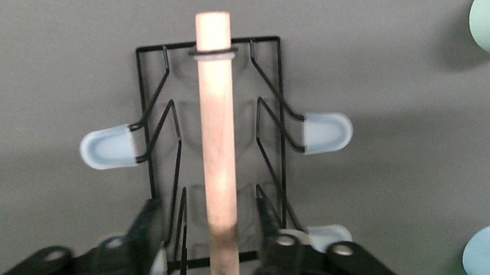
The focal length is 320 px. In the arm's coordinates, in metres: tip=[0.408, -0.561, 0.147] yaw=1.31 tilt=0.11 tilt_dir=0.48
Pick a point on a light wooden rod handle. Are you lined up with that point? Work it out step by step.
Light wooden rod handle: at (217, 146)
Where the gripper would land: (208, 229)
Offset right in the image ≈ 0.004 m
Offset up in the image ≈ 0.050 m
Image right, in the arm's axes = (cos(yaw), sin(yaw)) = (cos(1.31), sin(1.31)) = (0.258, 0.966)
Image up, in the arm's axes = (-sin(yaw), cos(yaw)) = (-0.966, 0.258)
Move = offset right × image right + offset up × image up = 0.004 × (0.258, 0.966) + 0.050 × (-0.966, 0.258) = (-0.047, 0.017) m
Target = tip + move = (0.408, -0.561) + (-0.047, 0.017) = (0.361, -0.544) m
Length of the move = √((-0.047)² + 0.017²) = 0.050 m
Lined up (within 0.02 m)? 0.050 ≥ 0.02, so no
